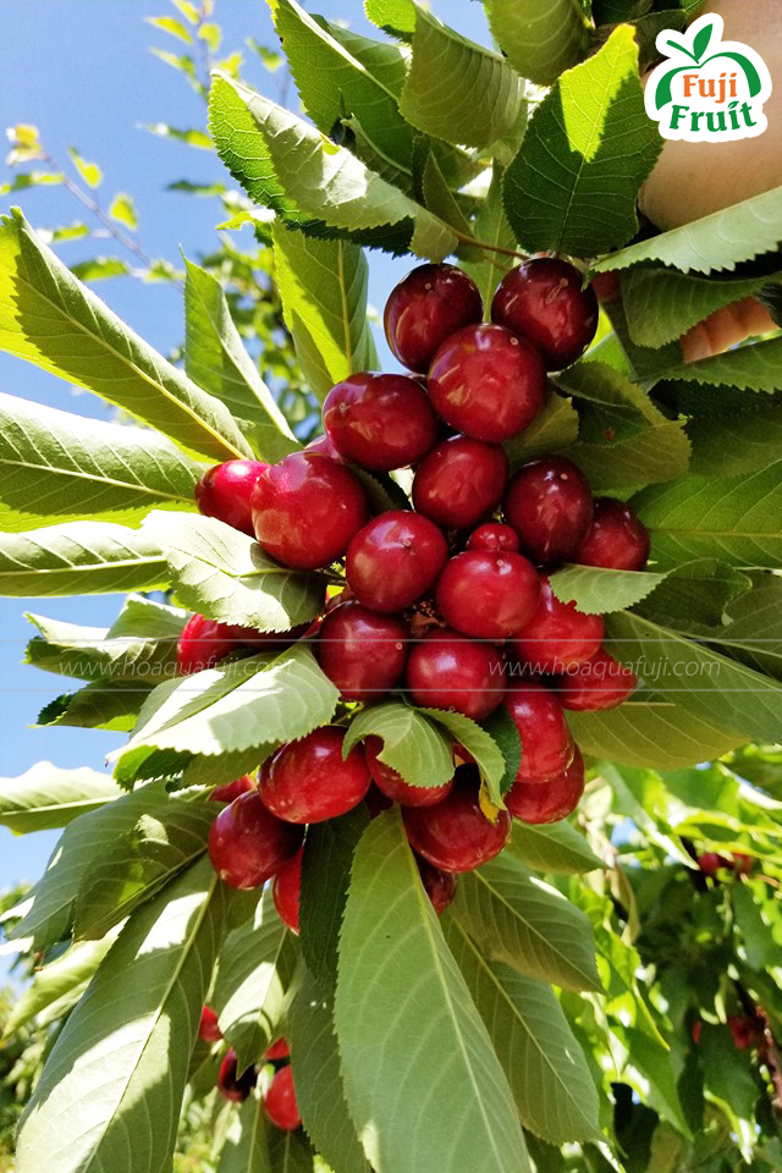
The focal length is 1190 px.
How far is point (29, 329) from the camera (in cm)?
27.1
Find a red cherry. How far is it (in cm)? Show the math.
Pixel: (486, 383)
Edge pixels: (436, 353), (537, 413)
Span in the image = sqrt((537 - 436)^2 + (413 - 353)^2) = 117 px
Real span: about 2.6 cm
Distance from the camera = focal length * real span / span in the image = 1190 * 2.6 / 117 = 26.4 cm
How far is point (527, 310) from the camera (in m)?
0.264
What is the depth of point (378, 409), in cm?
26.9
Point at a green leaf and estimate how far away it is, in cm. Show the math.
Pixel: (585, 157)
Edge pixels: (551, 247), (629, 27)
Span in the image = sqrt((629 - 551)^2 + (247 - 27)^2) = 233 px
Real span: about 5.0 cm
Distance from the camera = focal length * real span / span in the image = 1190 * 5.0 / 233 = 25.5 cm
